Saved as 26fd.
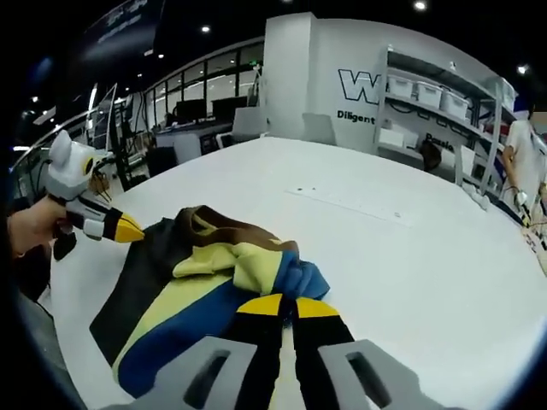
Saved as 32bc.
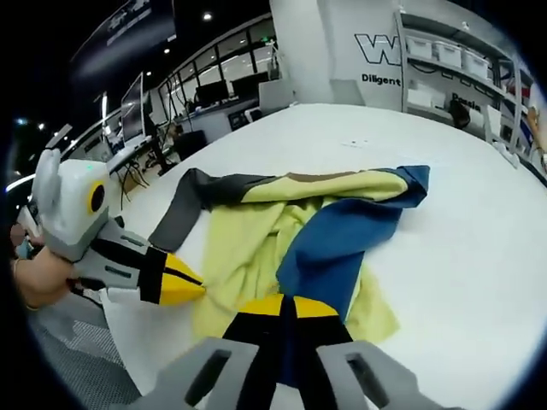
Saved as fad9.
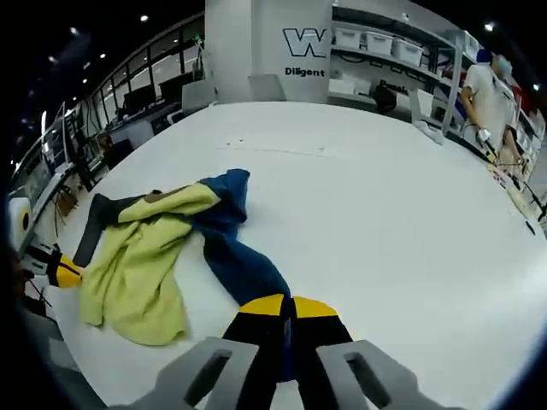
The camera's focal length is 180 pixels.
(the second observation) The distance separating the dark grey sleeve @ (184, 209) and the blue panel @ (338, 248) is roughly 266 mm.
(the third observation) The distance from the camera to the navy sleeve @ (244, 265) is 145 mm.
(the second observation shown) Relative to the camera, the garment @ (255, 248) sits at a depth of 189 mm.
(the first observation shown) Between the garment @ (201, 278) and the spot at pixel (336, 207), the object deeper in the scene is the spot at pixel (336, 207).
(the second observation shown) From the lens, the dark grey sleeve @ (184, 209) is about 289 mm away.
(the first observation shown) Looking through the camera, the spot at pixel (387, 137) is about 1553 mm away.
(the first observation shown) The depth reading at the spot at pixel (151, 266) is 177 mm.
